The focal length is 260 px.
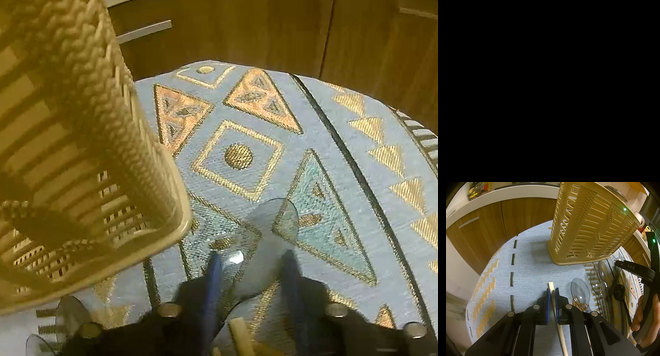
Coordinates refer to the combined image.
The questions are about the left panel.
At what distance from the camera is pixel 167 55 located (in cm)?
30.7

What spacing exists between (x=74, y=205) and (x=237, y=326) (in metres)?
0.09

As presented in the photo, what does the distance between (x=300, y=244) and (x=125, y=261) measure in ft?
0.30

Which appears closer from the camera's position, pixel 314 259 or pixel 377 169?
pixel 314 259

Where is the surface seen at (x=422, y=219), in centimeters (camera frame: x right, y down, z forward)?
(12.1, 2.4, 12.3)

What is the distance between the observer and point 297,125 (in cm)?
16.9

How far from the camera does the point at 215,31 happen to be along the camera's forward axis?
0.30 metres

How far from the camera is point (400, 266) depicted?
0.368ft

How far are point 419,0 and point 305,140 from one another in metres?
0.42

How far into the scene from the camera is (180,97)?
0.20 meters

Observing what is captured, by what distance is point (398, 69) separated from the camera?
435 mm

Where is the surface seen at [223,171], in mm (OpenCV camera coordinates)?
(3, -4, 157)

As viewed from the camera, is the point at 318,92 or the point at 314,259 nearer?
the point at 314,259

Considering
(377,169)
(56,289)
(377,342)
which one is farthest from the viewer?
(377,169)

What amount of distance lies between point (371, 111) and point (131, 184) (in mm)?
172

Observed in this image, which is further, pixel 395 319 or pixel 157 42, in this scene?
pixel 157 42

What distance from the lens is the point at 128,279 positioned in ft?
0.42

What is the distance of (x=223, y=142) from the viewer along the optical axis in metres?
0.17

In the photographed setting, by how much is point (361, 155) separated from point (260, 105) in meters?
0.08

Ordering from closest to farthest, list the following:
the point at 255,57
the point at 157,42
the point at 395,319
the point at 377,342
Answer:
1. the point at 377,342
2. the point at 395,319
3. the point at 157,42
4. the point at 255,57

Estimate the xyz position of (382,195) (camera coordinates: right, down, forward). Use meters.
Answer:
(0.097, 0.009, 0.135)

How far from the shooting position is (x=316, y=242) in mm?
128
